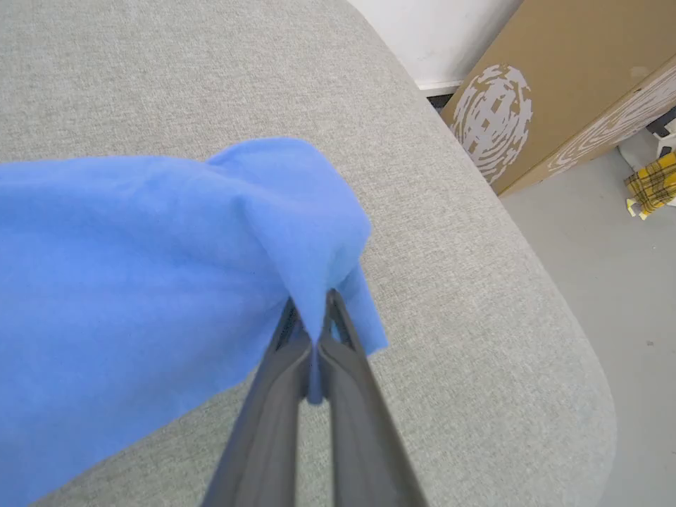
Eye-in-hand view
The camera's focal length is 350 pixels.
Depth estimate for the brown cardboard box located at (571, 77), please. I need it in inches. 24.9
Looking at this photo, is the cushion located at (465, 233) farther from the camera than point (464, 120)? nope
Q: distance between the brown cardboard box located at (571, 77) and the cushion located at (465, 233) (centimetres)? 58.7
